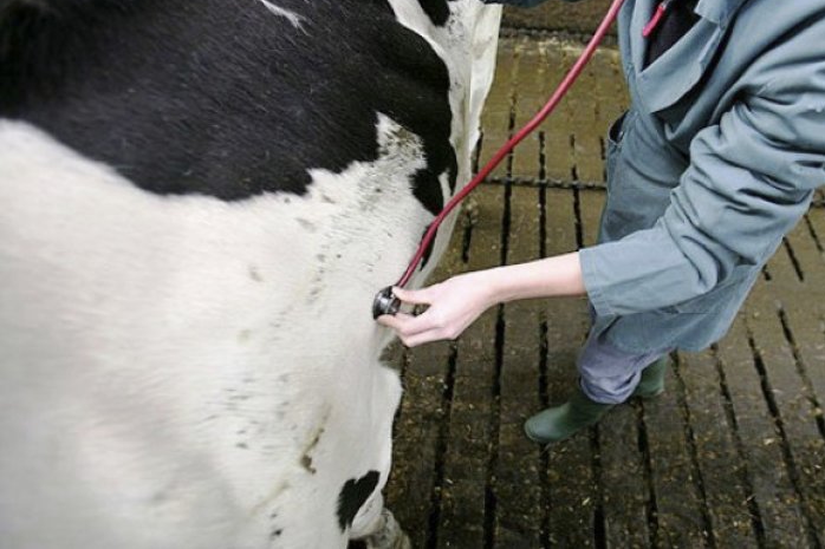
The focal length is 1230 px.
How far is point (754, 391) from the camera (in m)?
2.91
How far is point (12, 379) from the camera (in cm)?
138.3
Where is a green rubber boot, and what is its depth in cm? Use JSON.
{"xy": [565, 419], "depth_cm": 268.0}
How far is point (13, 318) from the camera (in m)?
1.39
